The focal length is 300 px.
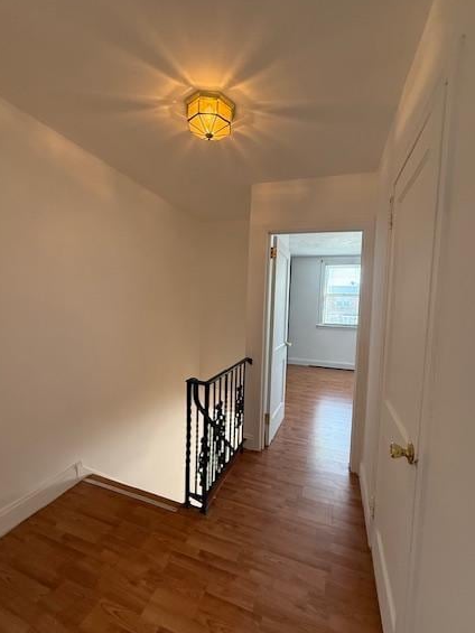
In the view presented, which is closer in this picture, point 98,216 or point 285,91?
point 285,91

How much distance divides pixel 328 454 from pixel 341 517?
34.6 inches

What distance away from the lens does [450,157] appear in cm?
83

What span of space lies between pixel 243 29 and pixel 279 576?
2.52m

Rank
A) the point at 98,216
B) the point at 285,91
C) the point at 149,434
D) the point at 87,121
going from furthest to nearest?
the point at 149,434
the point at 98,216
the point at 87,121
the point at 285,91

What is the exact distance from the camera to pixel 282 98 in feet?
5.34

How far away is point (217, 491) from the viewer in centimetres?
218

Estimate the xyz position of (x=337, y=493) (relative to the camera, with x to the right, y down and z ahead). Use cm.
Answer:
(75, 134, 222)

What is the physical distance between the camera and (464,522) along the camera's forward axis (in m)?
0.63

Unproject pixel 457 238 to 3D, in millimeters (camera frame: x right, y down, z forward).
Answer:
(543, -192, 770)

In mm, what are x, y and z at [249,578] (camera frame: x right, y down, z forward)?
(58, 1342, 1473)

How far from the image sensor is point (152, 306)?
10.4 feet

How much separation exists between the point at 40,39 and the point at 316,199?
1.99 meters

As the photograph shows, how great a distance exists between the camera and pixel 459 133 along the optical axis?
2.60ft

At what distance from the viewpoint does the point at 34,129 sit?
1.86m

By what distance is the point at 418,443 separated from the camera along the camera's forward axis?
3.11 feet

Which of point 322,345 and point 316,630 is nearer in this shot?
point 316,630

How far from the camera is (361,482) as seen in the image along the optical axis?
7.44ft

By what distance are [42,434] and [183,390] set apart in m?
1.97

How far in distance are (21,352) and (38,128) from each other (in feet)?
4.65

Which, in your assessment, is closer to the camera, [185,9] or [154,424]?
[185,9]

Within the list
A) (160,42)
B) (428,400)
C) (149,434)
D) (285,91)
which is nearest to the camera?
(428,400)

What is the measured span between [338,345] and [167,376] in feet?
13.7
